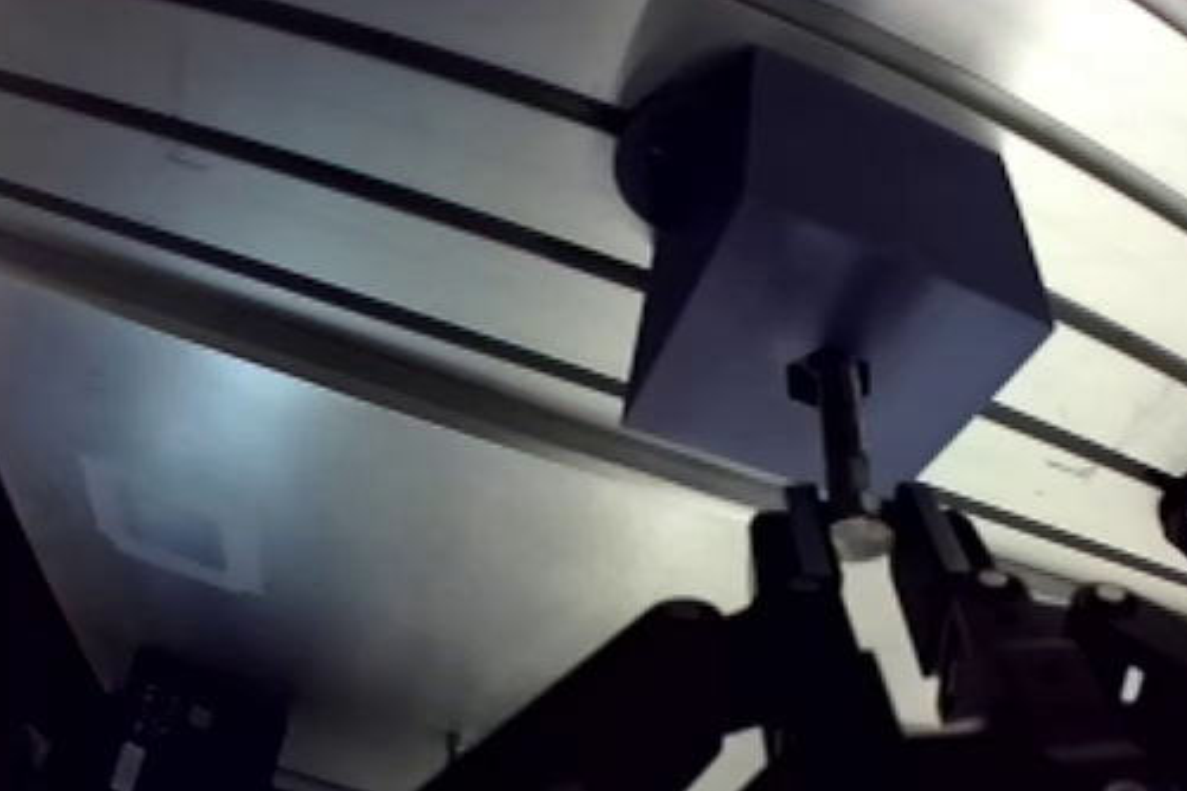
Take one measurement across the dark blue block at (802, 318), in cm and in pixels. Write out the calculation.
Actual size ≈ 9.9 cm
Opposite edges: (745, 467), (885, 103)
Size in pixels = √((885 - 745)² + (467 - 103)²) = 390 px
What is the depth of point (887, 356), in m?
0.20
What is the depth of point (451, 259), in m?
0.27
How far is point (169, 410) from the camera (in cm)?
32.5
